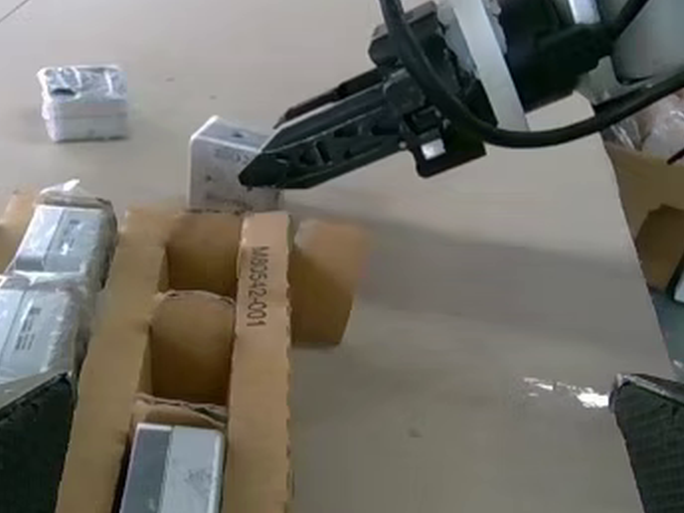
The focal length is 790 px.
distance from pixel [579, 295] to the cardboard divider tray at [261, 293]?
Roughly 5.9 inches in a straight line.
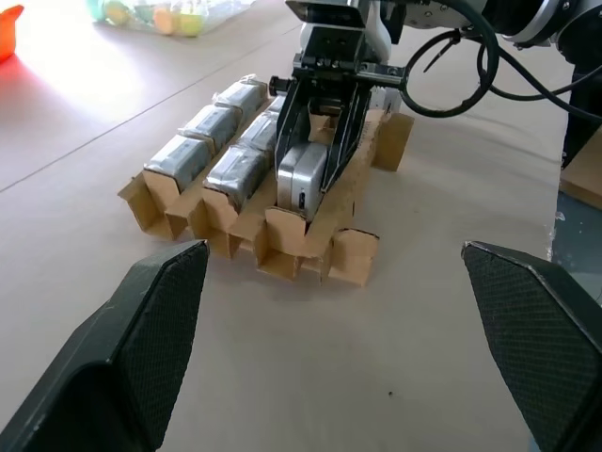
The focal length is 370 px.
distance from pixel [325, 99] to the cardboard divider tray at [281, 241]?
Roughly 3.7 inches in a straight line.
